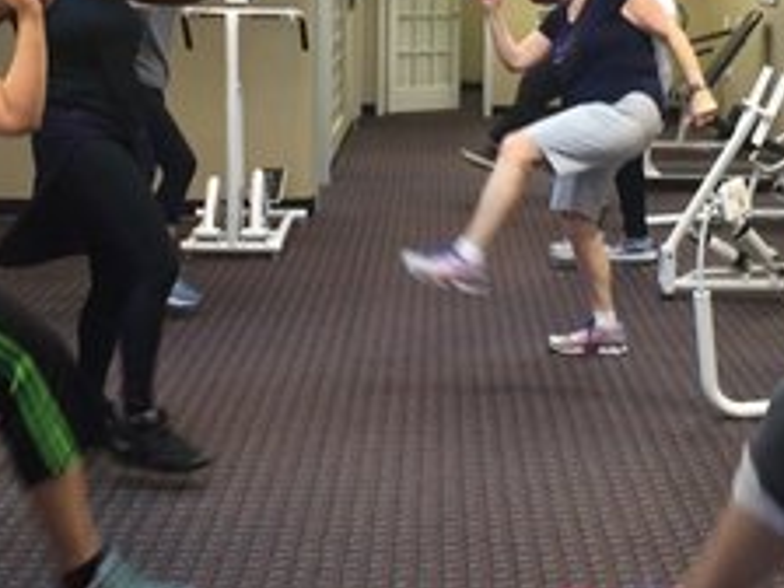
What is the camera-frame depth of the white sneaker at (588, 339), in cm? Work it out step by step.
Edges: (548, 339), (627, 339)
Physical size across the view ≈ 25.7 cm
Size in pixels = 627 - 548 = 79 px
Focal length ≈ 1430 px
Distance from the camera = focal length × physical size / size in pixels = 1430 × 25.7 / 79 = 465.2 cm
